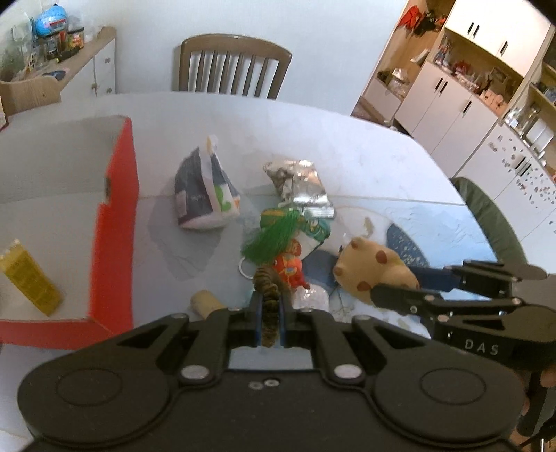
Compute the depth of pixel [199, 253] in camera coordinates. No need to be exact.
Around 28 cm.
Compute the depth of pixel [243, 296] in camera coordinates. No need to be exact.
Around 27 cm.
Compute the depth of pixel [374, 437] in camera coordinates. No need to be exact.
Around 4 cm.
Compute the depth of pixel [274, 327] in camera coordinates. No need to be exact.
Around 13 cm.
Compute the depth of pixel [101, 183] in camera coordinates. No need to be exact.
Around 27 cm.
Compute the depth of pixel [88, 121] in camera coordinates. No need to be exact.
Around 21 cm.
